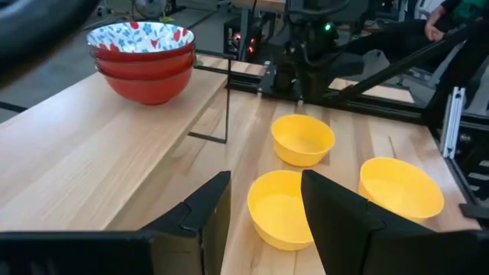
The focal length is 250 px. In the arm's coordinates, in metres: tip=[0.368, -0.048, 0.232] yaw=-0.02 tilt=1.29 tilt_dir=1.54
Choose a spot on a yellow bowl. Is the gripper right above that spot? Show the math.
Yellow bowl: at (276, 206)
Where the gripper would land: below the image
Gap right in the image ≈ 0.043 m
Gap up in the image ≈ 0.172 m
Image right, in the arm's axes = (cos(yaw), sin(yaw)) = (cos(-0.02), sin(-0.02)) = (1.000, -0.020)
Image up, in the arm's axes = (-sin(yaw), cos(yaw)) = (0.020, 1.000)
Move = gap right × image right + gap up × image up = 0.043 × (1.000, -0.020) + 0.172 × (0.020, 1.000) = (0.046, 0.171) m
Target = tip + move = (0.368, -0.048) + (0.046, 0.171) = (0.414, 0.123) m
Length of the move = √(0.046² + 0.171²) = 0.177 m
Lined up (within 0.02 m)? 0.177 ≥ 0.02, so no
